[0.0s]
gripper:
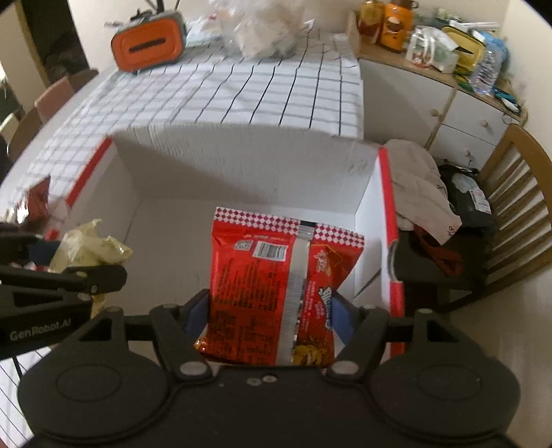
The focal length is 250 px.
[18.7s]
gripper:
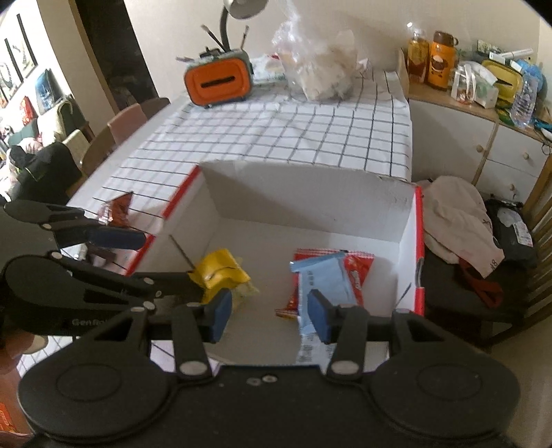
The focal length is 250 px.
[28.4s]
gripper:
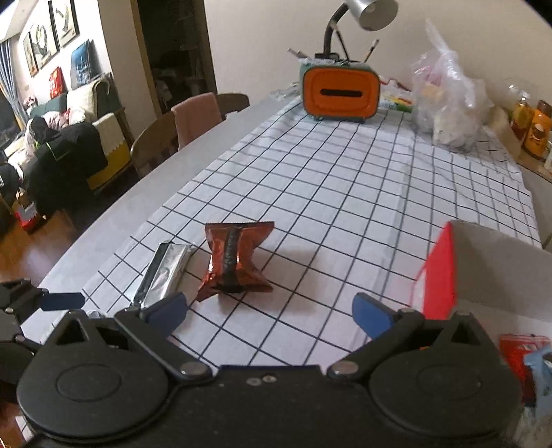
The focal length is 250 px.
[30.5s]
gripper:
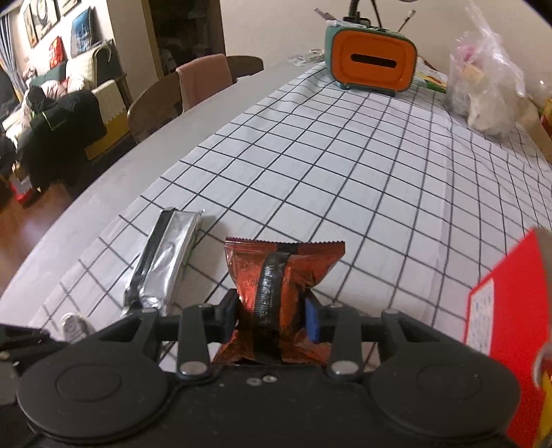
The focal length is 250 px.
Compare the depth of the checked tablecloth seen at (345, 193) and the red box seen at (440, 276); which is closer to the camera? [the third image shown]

the red box

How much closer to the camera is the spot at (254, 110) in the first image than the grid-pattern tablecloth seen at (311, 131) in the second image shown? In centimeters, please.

12.4 cm

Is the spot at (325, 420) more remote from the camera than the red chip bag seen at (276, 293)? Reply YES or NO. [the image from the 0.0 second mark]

NO

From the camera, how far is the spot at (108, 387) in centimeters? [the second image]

4.2 cm

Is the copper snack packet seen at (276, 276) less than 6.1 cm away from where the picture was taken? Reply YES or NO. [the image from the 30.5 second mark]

NO

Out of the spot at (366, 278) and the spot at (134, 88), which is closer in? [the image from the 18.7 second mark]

the spot at (366, 278)

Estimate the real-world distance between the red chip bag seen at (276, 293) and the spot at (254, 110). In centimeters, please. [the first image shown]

36.5 cm

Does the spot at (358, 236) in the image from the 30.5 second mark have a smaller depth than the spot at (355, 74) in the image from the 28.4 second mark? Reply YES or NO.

YES

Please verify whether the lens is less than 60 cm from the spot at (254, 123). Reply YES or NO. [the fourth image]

YES

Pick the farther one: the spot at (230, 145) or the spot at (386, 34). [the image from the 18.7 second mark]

the spot at (386, 34)

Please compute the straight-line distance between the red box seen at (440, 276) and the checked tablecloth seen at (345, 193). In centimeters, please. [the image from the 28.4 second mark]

23.7 cm

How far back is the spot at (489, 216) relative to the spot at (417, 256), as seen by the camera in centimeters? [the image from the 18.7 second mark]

41.5 cm

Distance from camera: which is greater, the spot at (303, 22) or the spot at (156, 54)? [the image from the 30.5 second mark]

the spot at (156, 54)

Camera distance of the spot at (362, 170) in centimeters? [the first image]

22.6 cm

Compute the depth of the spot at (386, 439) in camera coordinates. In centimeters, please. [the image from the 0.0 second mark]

3.3 cm

